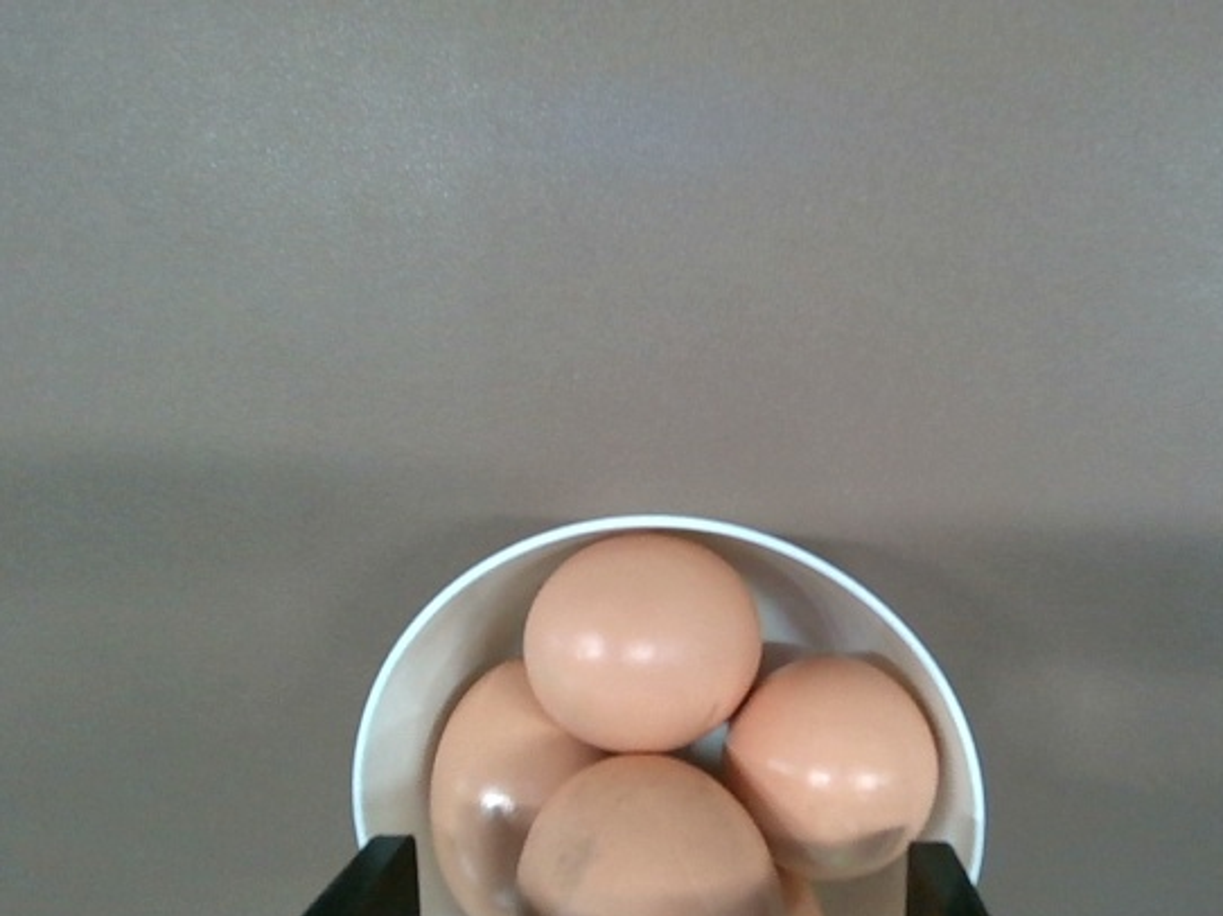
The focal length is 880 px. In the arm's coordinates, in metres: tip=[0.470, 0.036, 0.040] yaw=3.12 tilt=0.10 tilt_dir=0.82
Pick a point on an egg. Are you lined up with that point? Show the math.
Egg: pixel (650, 905)
Going straight down, the gripper lands at: (670, 862)
Gap right in the image ≈ 0.000 m
Gap up in the image ≈ 0.009 m, after correcting for the viewing angle (in raw pixels, the point is below the landing spot)
Image right, in the arm's axes = (cos(yaw), sin(yaw)) = (cos(3.12), sin(3.12)) = (-1.000, 0.022)
Image up, in the arm's axes = (-sin(yaw), cos(yaw)) = (-0.022, -1.000)
Move = gap right × image right + gap up × image up = 0.000 × (-1.000, 0.022) + 0.009 × (-0.022, -1.000) = (0.000, -0.009) m
New position = tip + move = (0.470, 0.036) + (0.000, -0.009) = (0.470, 0.027) m
Length of the move = √(0.000² + (-0.009)²) = 0.009 m
Lined up (within 0.02 m)? 0.009 < 0.02, so yes
